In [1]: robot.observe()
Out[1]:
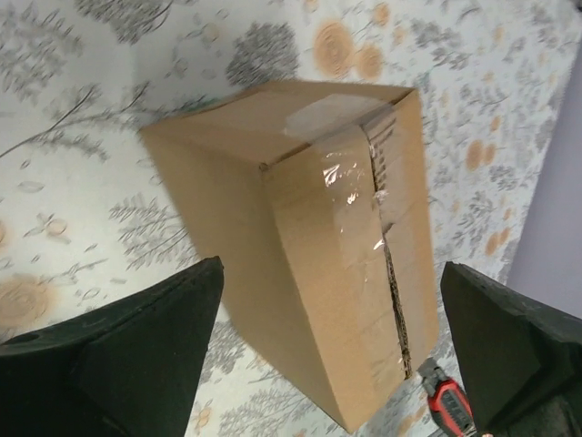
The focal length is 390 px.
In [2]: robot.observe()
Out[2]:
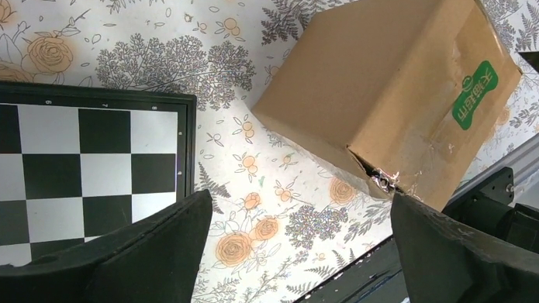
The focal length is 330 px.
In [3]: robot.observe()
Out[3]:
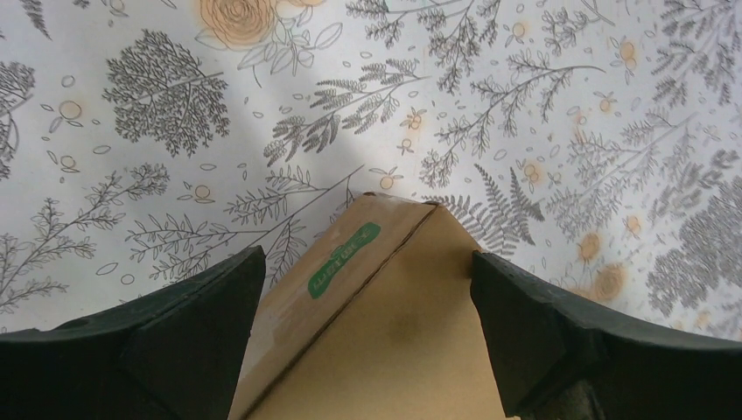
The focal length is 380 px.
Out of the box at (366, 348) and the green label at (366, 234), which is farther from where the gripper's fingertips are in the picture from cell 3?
The box
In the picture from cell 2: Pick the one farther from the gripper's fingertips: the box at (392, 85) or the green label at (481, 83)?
The green label
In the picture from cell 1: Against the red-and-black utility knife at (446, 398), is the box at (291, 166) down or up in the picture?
Up
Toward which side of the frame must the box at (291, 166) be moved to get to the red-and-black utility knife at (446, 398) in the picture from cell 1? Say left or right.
Right
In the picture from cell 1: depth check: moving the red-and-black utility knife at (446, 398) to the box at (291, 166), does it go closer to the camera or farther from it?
Closer
